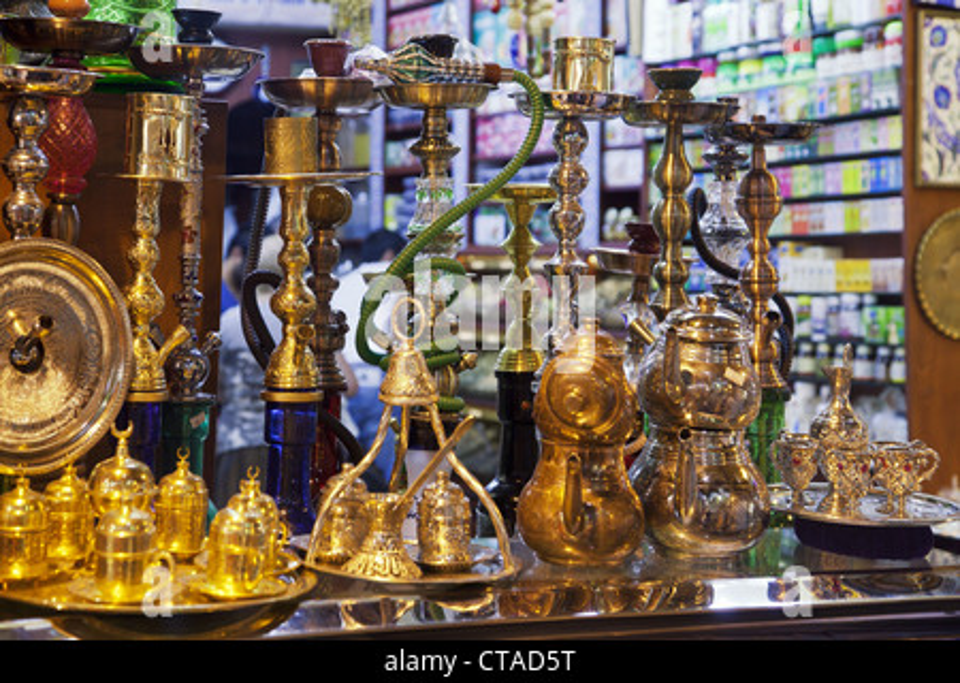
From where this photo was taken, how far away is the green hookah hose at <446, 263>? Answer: 2.3 m.
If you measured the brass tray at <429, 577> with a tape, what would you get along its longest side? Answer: 0.2 m.
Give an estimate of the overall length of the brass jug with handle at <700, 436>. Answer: 0.3 m.
